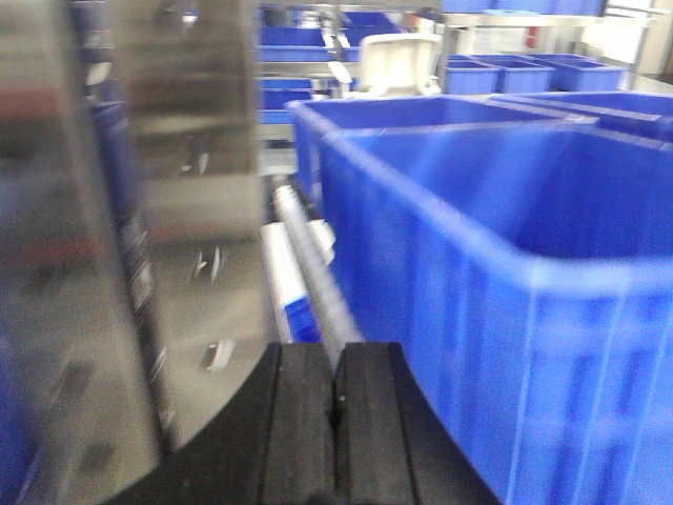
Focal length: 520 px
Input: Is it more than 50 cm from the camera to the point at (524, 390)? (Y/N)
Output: N.
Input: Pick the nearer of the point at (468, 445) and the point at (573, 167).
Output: point at (468, 445)
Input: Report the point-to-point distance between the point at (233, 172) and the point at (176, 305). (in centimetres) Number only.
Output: 6.4
